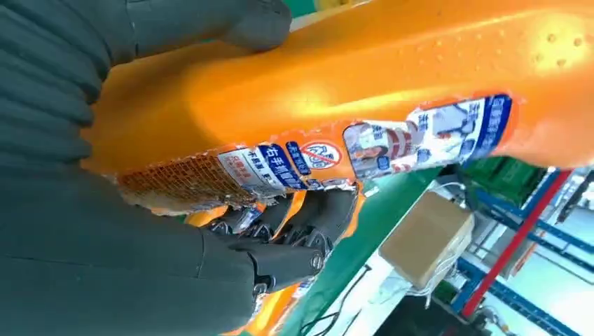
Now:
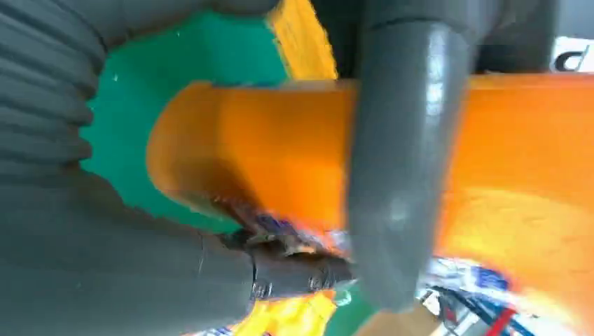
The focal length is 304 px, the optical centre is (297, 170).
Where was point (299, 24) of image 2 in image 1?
out of view
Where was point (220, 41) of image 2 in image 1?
out of view
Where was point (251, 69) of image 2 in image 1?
out of view
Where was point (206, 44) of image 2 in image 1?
out of view
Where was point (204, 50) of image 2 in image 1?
out of view
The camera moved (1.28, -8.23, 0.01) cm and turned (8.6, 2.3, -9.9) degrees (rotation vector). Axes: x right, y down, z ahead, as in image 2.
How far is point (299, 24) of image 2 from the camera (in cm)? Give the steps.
Match in image 1: out of view, so can't triangulate
Estimated depth ≈ 33.2 cm
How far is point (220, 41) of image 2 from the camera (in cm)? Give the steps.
Match in image 1: out of view, so can't triangulate
Estimated depth ≈ 27.6 cm
